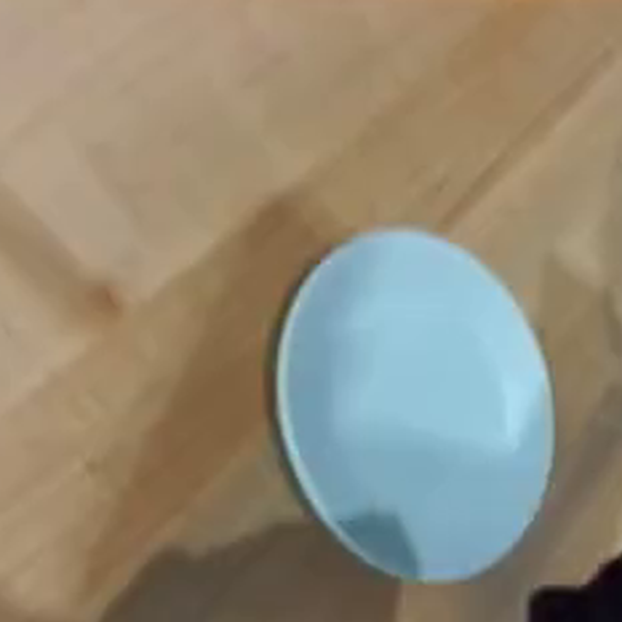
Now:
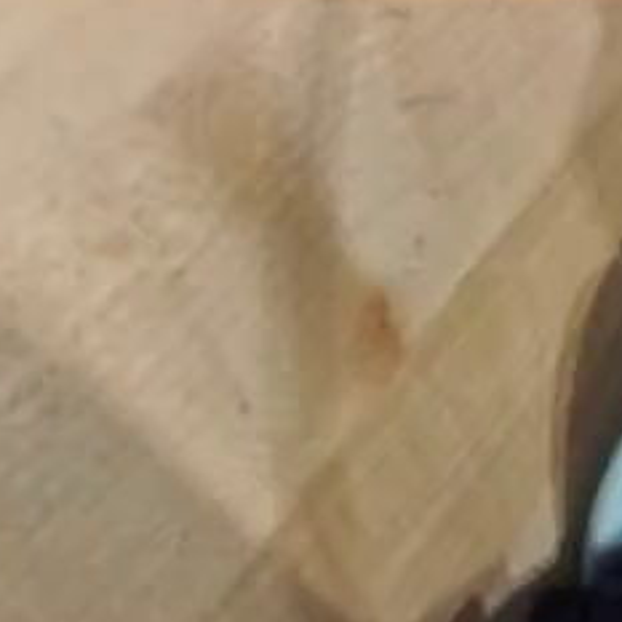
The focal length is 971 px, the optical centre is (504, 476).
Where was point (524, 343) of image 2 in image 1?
[238, 312]
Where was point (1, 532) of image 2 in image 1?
out of view
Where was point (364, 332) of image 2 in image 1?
[91, 298]
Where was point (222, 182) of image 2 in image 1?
out of view
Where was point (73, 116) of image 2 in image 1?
out of view
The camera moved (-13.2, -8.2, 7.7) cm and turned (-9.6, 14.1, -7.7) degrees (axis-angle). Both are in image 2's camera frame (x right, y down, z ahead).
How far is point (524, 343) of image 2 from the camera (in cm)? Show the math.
Match in image 1: (238, 312)
Lens distortion: small
With the camera's turn undone = (238, 312) rotated by (9.6, -14.1, 7.7) degrees = (-23, 52)
Disparity in x = -23 - 524 = -547 px
Pixels from centre = -23 - 504 = -527 px
Depth = (focal length × move right - pixels from centre × move ahead) / disparity = (971 × (-13.2) - (-527) × 7.7) / (-547) = (-12817.2 - (-4057.9)) / (-547) = -8759.3 / (-547) = 16.0 cm
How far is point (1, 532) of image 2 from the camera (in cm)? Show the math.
Match in image 1: out of view, so can't triangulate
Estimated depth ≈ 8.5 cm
